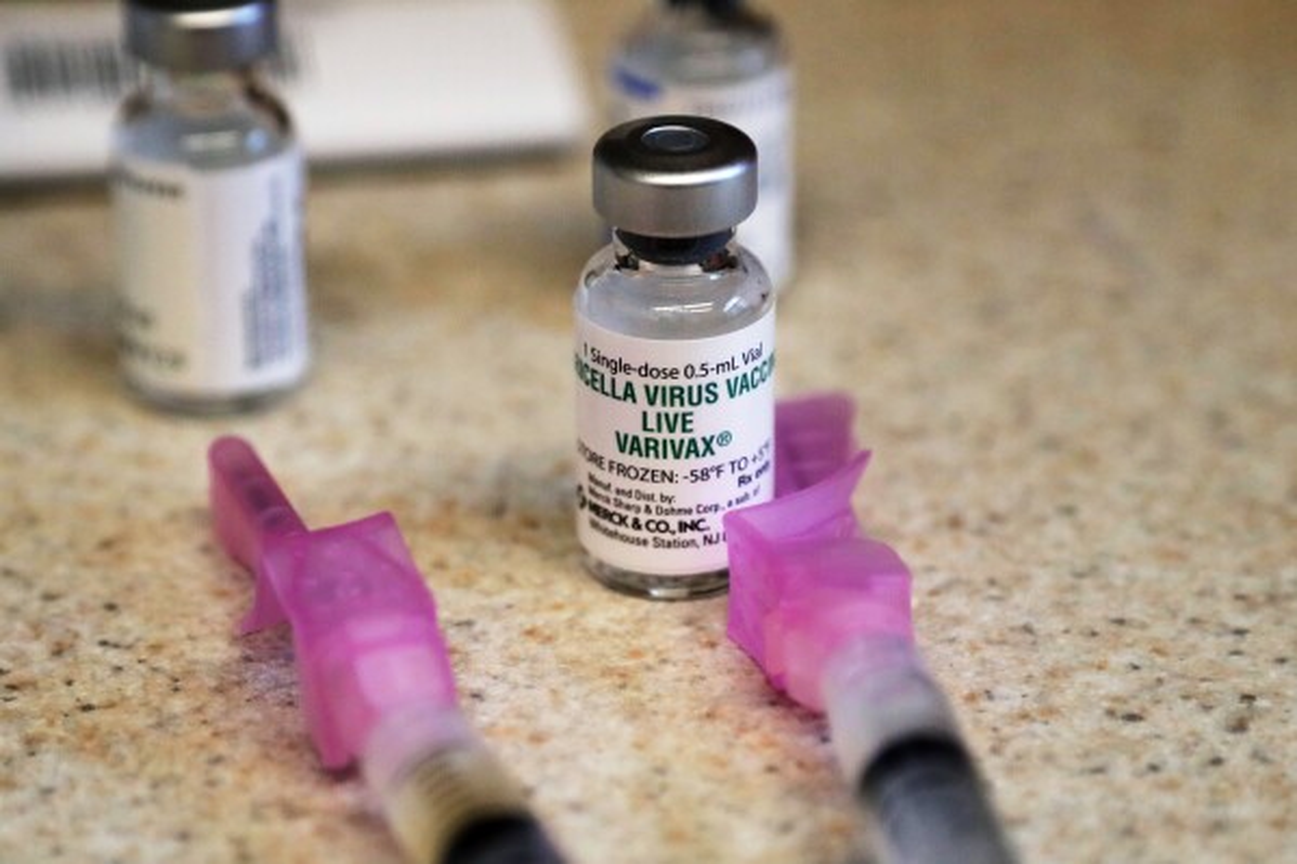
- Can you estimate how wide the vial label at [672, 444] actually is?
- 1.7 centimeters
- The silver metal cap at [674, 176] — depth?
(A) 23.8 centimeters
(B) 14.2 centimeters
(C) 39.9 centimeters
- A
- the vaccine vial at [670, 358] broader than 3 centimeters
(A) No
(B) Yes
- A
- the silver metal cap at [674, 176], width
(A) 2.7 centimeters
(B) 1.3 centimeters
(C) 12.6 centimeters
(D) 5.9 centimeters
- B
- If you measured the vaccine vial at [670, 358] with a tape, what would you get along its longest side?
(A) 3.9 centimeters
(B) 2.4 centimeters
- A
